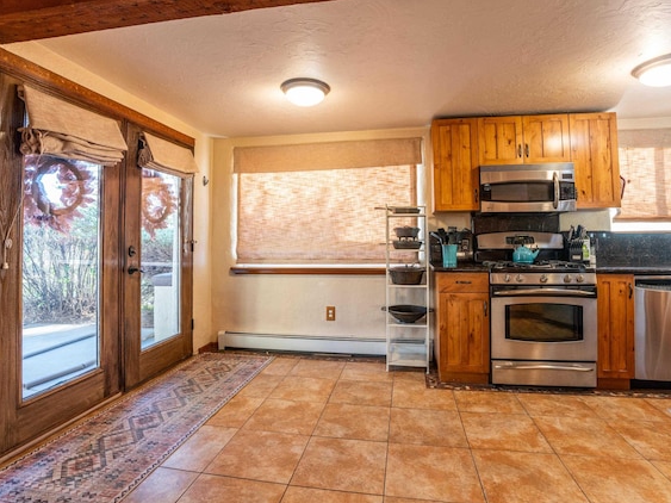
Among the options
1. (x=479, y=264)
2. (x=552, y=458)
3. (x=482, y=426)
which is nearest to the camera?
(x=552, y=458)

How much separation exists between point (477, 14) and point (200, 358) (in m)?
3.32

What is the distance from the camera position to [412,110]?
2.90 m

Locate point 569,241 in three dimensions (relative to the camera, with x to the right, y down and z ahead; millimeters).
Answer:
(2029, -88, 3033)

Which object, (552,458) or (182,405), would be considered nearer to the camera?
(552,458)

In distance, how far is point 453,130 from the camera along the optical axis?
2995mm

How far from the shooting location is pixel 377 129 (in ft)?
11.0

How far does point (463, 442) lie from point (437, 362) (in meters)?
1.00

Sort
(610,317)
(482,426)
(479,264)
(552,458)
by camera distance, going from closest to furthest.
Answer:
(552,458)
(482,426)
(610,317)
(479,264)

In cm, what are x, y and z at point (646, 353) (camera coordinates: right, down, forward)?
(227, 74, 254)

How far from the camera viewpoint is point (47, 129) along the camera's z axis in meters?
1.84

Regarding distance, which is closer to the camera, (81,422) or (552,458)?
(552,458)

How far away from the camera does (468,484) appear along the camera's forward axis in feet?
5.12

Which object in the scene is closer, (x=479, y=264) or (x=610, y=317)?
(x=610, y=317)

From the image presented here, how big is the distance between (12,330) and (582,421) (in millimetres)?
3228

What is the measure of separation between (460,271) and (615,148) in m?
1.66

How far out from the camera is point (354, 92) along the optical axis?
8.36 ft

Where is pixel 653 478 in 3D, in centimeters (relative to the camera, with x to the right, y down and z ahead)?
(145, 103, 158)

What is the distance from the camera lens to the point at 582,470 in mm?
1649

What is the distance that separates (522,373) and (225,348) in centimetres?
273

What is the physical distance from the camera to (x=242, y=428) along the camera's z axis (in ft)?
6.75

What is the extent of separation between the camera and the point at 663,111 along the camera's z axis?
293cm

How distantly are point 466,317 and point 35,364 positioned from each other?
2.78 m
